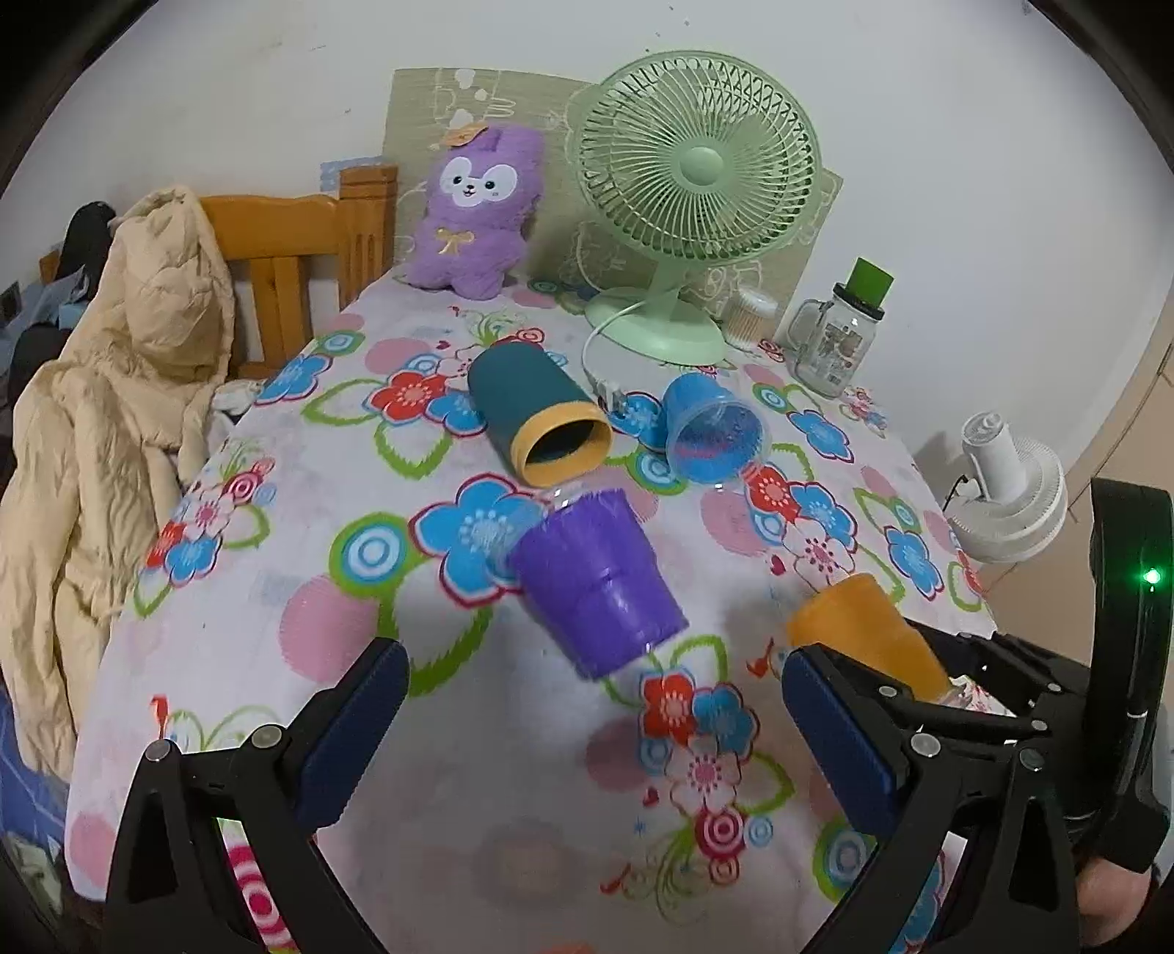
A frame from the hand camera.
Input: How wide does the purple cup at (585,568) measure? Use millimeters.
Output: I'd estimate 59 millimeters.
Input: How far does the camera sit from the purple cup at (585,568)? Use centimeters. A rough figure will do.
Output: Approximately 19 centimeters.
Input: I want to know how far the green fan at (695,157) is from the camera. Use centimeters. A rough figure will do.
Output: I'd say 27 centimeters.
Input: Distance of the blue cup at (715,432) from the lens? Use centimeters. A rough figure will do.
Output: That's 37 centimeters.
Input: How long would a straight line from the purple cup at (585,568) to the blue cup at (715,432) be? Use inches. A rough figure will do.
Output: Estimated: 9 inches.
